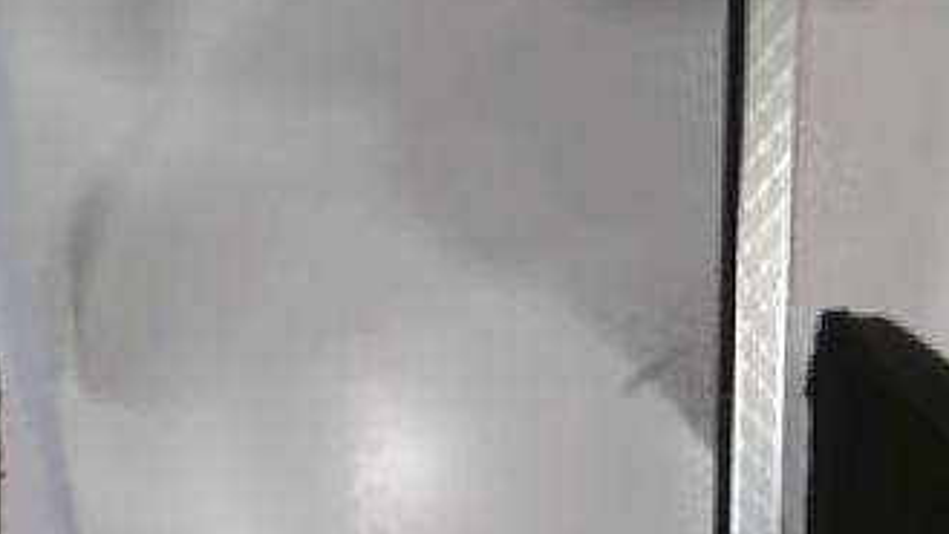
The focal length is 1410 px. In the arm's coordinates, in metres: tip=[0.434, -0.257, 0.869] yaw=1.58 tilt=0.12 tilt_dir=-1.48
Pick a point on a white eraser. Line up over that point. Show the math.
White eraser: at (370, 108)
Going straight down, the gripper lands at: (400, 370)
Error right in the image ~ -0.003 m
Error up in the image ~ 0.024 m
Image right, in the arm's axes = (cos(yaw), sin(yaw)) = (cos(1.58), sin(1.58)) = (-0.009, 1.000)
Image up, in the arm's axes = (-sin(yaw), cos(yaw)) = (-1.000, -0.009)
Move = error right * image right + error up * image up = -0.003 * (-0.009, 1.000) + 0.024 * (-1.000, -0.009) = (-0.024, -0.003) m
Goal = tip + move = (0.434, -0.257) + (-0.024, -0.003) = (0.410, -0.260) m
Length of the move = sqrt((-0.024)**2 + (-0.003)**2) = 0.024 m
Lined up before the move (within 0.02 m)? 0.024 >= 0.02, so no
